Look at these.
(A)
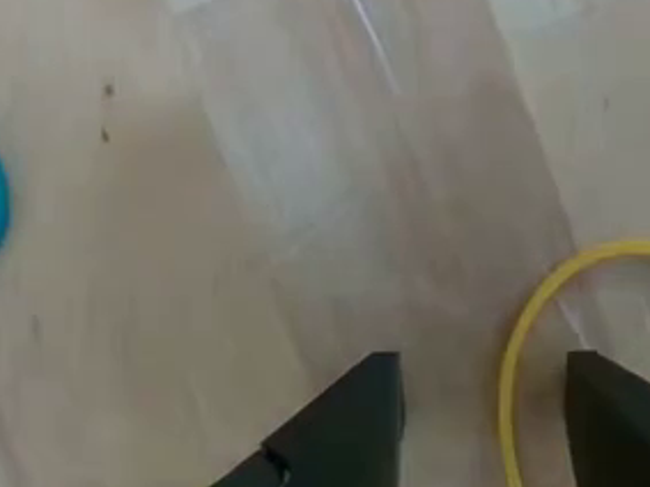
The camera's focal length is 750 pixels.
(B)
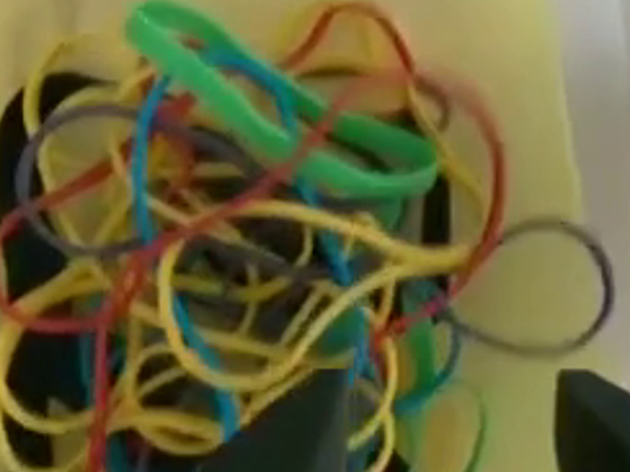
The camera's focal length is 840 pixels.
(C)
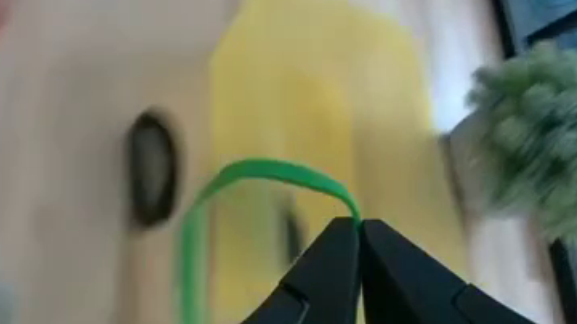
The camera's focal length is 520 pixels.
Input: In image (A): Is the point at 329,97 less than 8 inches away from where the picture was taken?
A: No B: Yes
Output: B
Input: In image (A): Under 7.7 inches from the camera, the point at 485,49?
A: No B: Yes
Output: B
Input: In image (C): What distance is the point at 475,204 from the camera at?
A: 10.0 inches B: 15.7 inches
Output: B
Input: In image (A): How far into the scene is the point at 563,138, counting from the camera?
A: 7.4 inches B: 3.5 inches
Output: B
